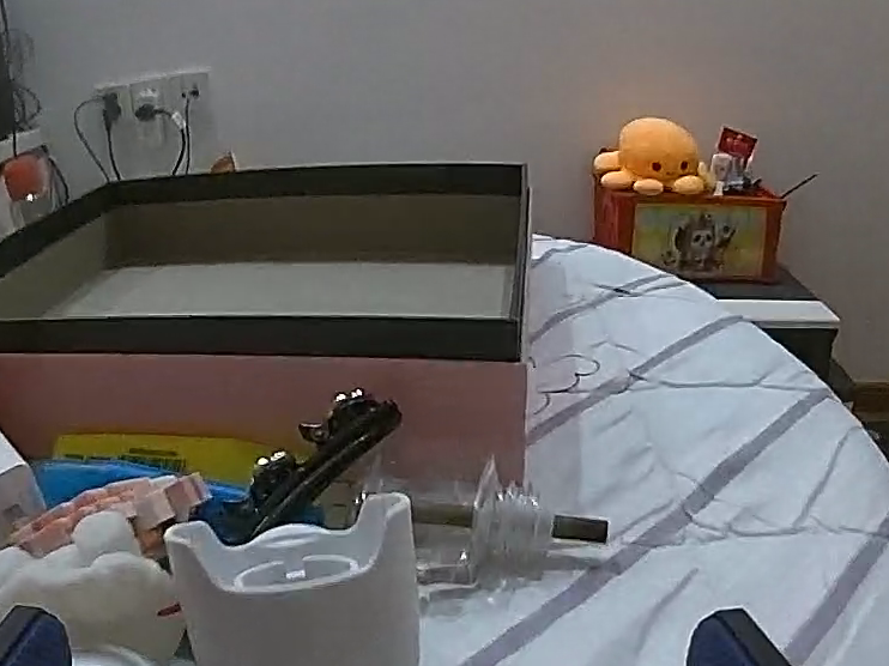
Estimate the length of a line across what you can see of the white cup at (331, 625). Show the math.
Real size ≈ 4.9 cm
Endpoints: (192, 647), (419, 612)
Size in the image = sqrt((419 - 192)^2 + (647 - 612)^2) = 230 px
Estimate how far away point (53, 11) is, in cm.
121.8
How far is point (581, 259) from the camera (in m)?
0.411
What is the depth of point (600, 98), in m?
1.240
